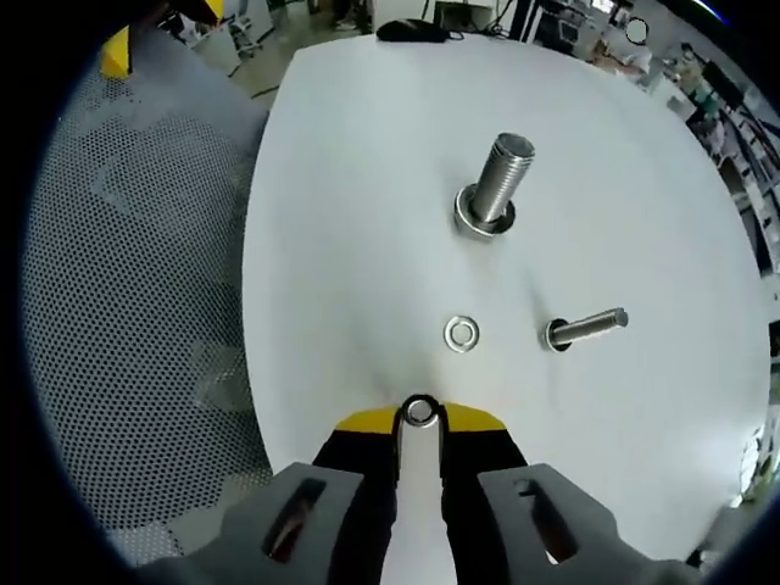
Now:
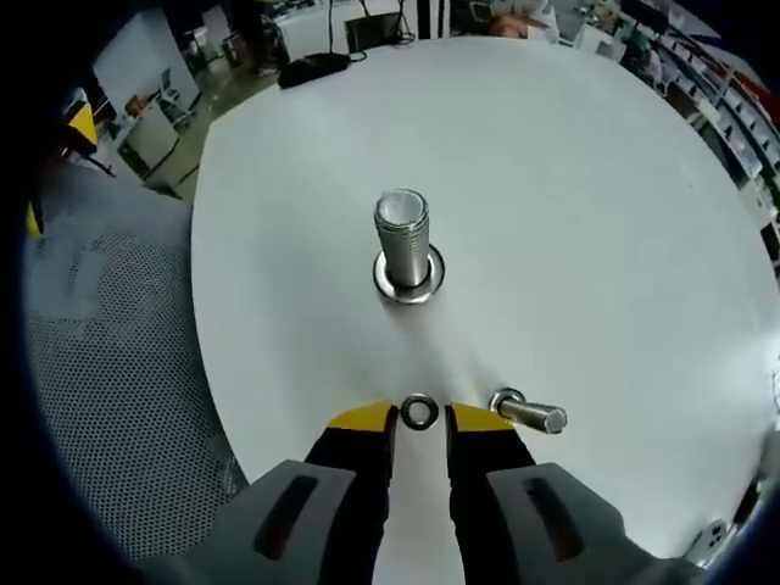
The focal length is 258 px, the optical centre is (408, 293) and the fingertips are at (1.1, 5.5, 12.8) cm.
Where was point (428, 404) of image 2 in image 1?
[472, 329]
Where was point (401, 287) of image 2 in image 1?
[477, 217]
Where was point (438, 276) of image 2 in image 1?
[508, 220]
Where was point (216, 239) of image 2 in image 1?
[291, 144]
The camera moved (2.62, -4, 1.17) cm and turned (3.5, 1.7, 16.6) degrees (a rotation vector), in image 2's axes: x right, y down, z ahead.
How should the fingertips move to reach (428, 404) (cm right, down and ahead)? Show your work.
In image 1: (472, 329)
Lens distortion: too large to triangulate
Estimated depth: about 12.8 cm
Right of the camera: about 1.0 cm
Down from the camera: about 5.9 cm
From the fingertips = (right, down, depth) - fingertips = (1.0, 5.9, 12.8) - (1.1, 5.5, 12.8) = (-0.1, 0.4, 0.0) cm
Between the fingers? yes
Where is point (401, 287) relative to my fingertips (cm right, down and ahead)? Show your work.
In image 1: (477, 217)
Lens distortion: small
Corrected for the turn = (477, 217) rotated by (-3.5, -1.7, -16.6) degrees = (446, 219)
Shift in y = 219 - 287 = -68 px
Pixels from centre = 219 - 293 = -74 px
Depth = (focal length * move down - pixels from centre * move ahead) / shift = (258 * (-4) - (-74) * 1.17) / (-68) = (-1032 - (-86.58)) / (-68) = -945.42 / (-68) = 13.9 cm
Right of the camera = (x - centre x) * depth / focal length = (401 - 408) * 13.9 / 258 = -0.4 cm
Down from the camera = (y - centre y) * depth / focal length = (287 - 293) * 13.9 / 258 = -0.3 cm
From the fingertips = (right, down, depth) - fingertips = (-0.4, -0.3, 13.9) - (1.1, 5.5, 12.8) = (-1.5, -5.8, 1.1) cm
Between the fingers? no
